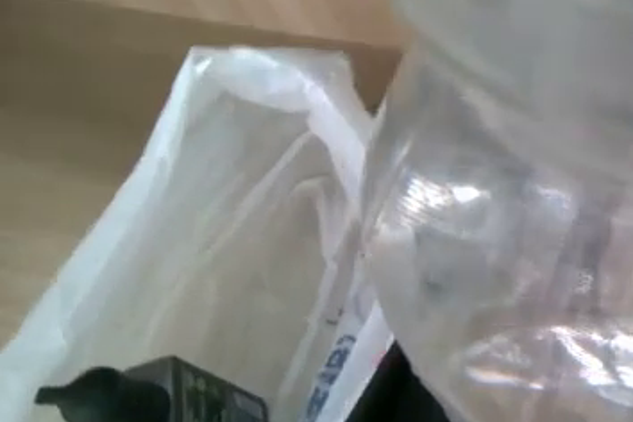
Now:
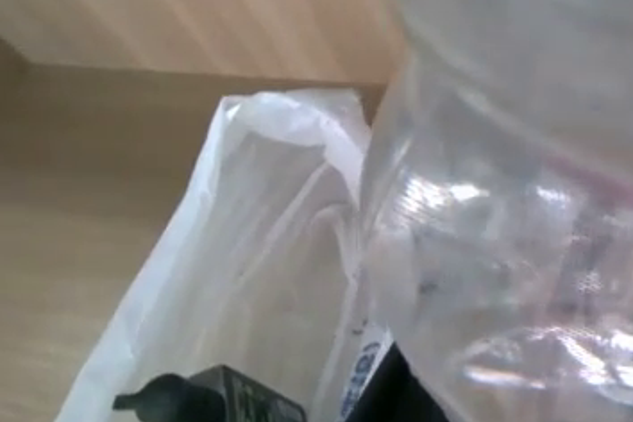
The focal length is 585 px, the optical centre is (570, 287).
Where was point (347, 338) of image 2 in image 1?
[321, 328]
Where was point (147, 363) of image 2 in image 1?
[80, 352]
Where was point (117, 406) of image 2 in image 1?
[40, 400]
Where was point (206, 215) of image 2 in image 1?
[164, 183]
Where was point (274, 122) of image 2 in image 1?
[251, 82]
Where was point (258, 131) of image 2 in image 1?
[232, 90]
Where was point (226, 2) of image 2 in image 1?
out of view
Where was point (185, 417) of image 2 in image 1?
[121, 416]
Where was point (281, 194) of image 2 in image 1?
[257, 162]
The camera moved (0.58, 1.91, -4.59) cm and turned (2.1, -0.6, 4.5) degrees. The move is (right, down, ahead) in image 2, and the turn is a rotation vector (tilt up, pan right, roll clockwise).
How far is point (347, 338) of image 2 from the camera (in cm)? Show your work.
Match in image 1: (321, 328)
Lens distortion: small
With the camera's turn undone = (321, 328) rotated by (-2.1, 0.6, -4.5) degrees = (332, 369)
Shift in y = 369 - 338 = 31 px
Pixels from centre = 369 - 287 = 82 px
Depth = (focal length · move down - pixels from centre · move ahead) / shift = (585 · 1.91 - 82 · (-4.59)) / 31 = (1117.35 - (-376.38)) / 31 = 1493.73 / 31 = 48.2 cm
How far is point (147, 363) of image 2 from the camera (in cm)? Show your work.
Match in image 1: (80, 352)
Lens distortion: too large to triangulate
Estimated depth ≈ 36.1 cm
